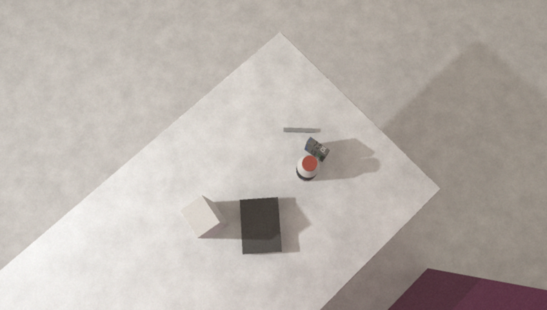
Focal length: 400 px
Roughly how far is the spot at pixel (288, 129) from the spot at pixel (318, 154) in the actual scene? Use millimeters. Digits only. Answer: 97
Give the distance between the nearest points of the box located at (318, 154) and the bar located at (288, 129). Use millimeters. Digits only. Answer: 28
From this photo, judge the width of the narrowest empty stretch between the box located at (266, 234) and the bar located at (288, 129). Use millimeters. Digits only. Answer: 150
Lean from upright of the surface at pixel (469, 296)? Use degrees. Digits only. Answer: 0
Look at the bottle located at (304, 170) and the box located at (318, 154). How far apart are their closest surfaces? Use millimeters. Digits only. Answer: 15
